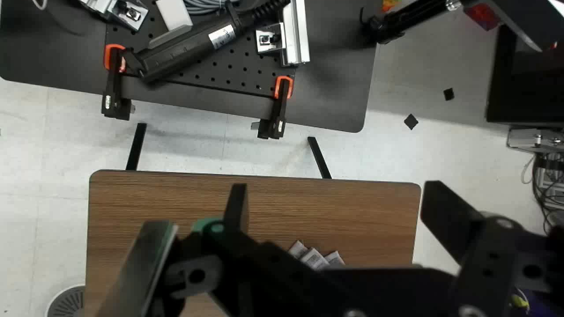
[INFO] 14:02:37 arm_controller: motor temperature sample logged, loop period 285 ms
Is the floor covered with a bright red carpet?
No, the floor is pale and has no red carpet.
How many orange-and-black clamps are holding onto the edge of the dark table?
There are two orange-and-black clamps on the edge.
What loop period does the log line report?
285 ms
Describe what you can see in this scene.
The view looks down on a brown wood-grain tabletop, with a dark table beyond it holding a perforated black plate, clamps and metal brackets. Black gripper parts fill much of the bottom of the view, partly hiding a few small pale packets on the wooden surface. The floor around the tables is pale, with a couple of small dark squares on it and some cables off to the right.
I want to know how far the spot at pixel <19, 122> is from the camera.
1141 millimeters
